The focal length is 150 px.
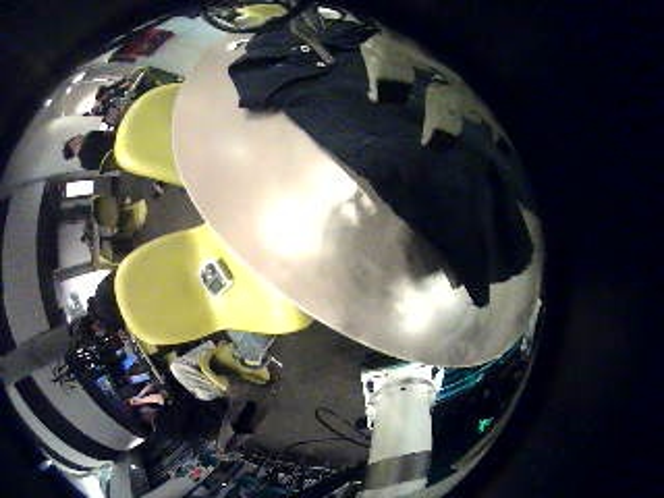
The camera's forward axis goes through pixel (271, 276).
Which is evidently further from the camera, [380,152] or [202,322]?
[202,322]

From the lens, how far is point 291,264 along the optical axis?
14.7 cm

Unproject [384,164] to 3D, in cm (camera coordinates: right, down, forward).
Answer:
(8.6, -8.3, 8.2)

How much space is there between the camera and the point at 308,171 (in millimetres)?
118

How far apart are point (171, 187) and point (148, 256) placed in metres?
1.473

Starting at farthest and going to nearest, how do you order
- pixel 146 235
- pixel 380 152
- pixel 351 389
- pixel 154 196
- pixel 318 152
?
pixel 146 235
pixel 154 196
pixel 351 389
pixel 318 152
pixel 380 152

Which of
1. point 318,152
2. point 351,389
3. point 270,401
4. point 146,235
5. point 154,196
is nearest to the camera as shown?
point 318,152

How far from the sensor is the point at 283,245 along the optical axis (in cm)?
14.6

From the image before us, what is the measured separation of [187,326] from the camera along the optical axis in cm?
61.2

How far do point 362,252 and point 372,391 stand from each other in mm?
225

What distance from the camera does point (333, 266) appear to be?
5.05 inches

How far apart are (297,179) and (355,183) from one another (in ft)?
0.165

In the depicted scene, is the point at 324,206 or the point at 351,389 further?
the point at 351,389

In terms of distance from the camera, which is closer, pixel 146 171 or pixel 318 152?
pixel 318 152

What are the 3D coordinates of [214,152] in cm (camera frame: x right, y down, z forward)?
(-7.0, -15.8, 15.7)

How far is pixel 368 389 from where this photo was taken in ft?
0.590

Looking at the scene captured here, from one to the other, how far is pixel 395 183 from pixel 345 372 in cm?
124.5

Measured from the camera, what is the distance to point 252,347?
1.055m

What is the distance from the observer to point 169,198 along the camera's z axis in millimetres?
1491

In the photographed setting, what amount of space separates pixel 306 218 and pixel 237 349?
1302 mm

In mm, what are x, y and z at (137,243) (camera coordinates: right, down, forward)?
(-2340, -574, 2192)

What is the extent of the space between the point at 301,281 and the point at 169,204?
2010mm

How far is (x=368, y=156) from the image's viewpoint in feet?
0.283
